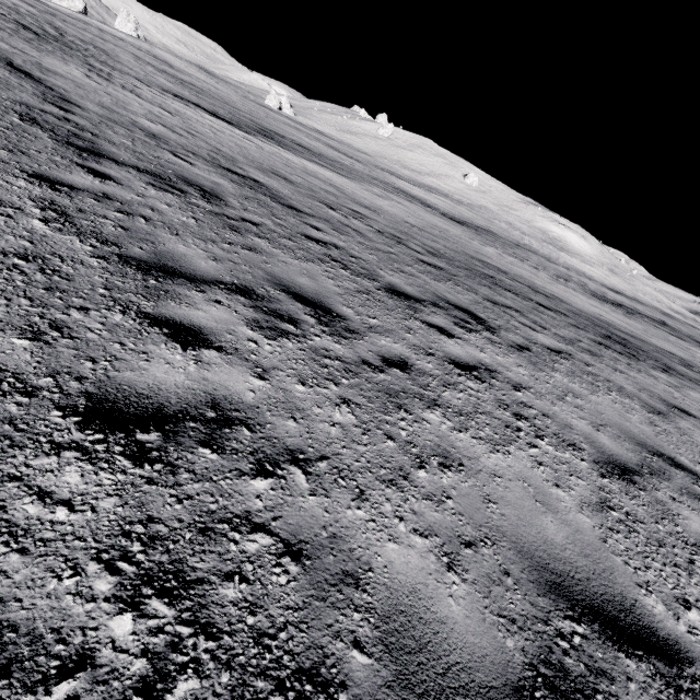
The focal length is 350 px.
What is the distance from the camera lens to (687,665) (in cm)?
233

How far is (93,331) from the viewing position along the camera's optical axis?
255 centimetres

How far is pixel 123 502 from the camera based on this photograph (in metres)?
1.70

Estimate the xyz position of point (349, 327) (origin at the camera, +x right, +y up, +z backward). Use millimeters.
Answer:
(-7, 287, -4480)

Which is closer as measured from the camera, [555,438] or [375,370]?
[375,370]

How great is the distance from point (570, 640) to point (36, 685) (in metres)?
2.64

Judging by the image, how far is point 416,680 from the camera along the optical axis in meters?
1.61

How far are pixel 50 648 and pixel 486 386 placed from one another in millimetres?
4555

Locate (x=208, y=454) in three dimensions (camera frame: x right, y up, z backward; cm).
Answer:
(-86, -63, -212)

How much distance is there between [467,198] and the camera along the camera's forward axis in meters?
67.9

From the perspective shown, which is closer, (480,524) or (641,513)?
(480,524)

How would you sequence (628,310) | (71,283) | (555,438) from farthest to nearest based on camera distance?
(628,310), (555,438), (71,283)

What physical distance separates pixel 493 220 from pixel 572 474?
61848mm

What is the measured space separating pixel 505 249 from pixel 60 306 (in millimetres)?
29074

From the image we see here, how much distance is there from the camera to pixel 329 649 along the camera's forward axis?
1569mm

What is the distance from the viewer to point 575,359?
7.98 meters

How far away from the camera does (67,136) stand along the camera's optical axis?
609 centimetres

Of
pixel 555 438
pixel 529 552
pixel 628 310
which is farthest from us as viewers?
pixel 628 310

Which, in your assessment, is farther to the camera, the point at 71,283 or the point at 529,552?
the point at 71,283

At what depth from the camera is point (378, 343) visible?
4.44m

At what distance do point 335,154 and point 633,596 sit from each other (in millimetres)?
43270

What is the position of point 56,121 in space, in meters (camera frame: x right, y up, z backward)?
(-5.47, 4.25, -6.52)

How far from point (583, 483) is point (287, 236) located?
587cm
